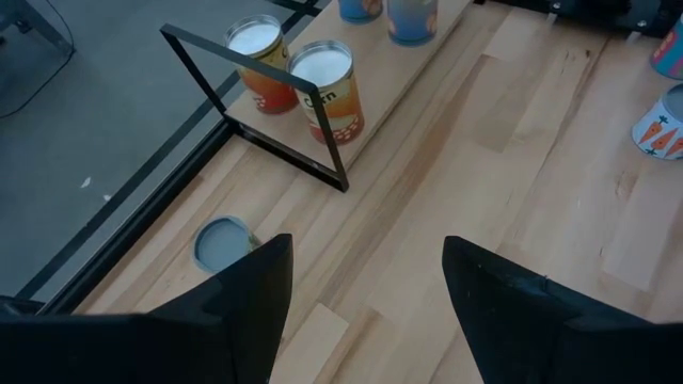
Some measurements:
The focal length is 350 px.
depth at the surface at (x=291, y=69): 14.0 inches
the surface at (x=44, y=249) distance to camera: 60.6 inches
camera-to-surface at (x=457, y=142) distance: 17.6 inches
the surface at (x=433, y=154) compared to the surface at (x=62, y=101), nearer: the surface at (x=433, y=154)
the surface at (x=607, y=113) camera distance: 17.0 inches
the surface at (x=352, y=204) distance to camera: 16.9 inches
